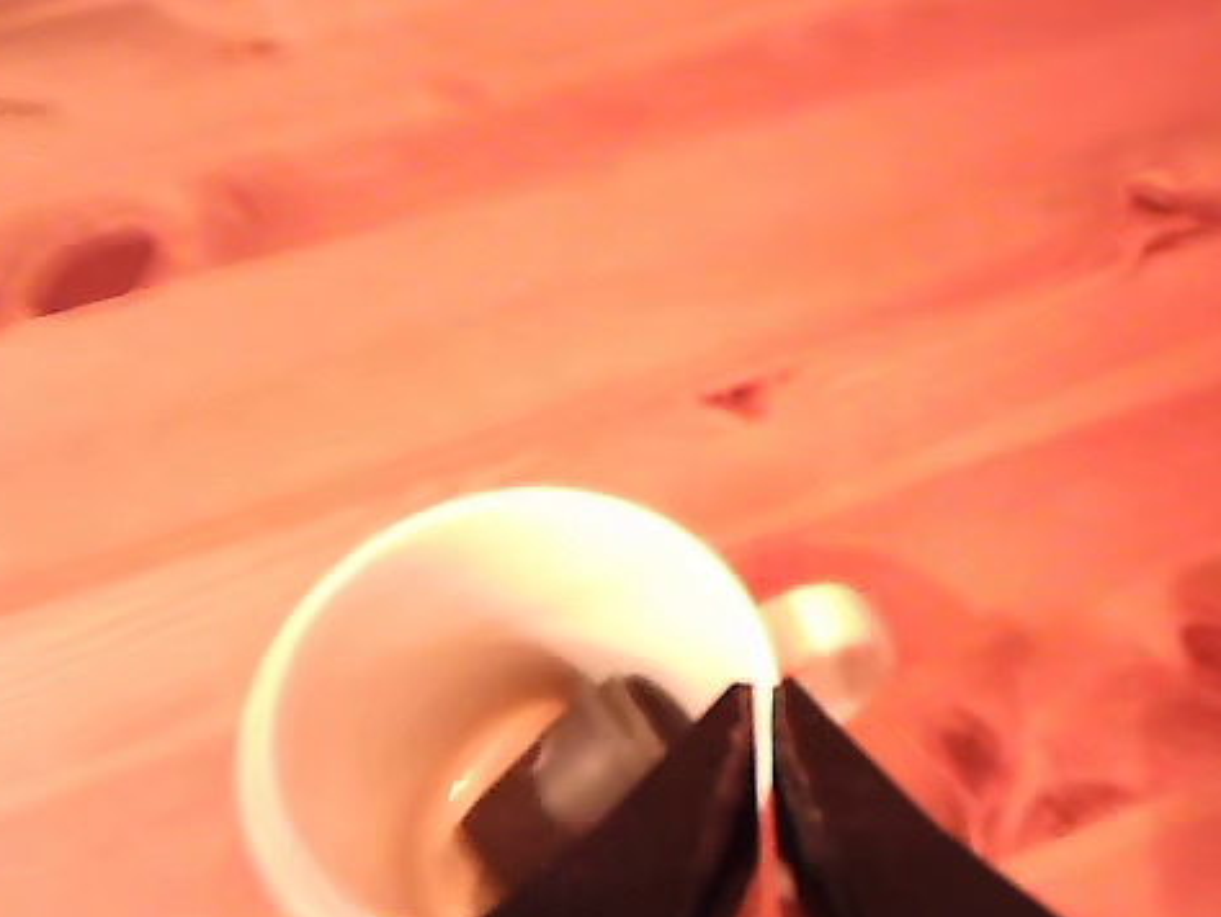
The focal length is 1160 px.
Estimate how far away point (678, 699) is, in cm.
22.4
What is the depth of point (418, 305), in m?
0.33
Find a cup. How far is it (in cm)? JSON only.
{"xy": [416, 671], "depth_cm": 21.6}
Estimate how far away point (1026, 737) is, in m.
0.26
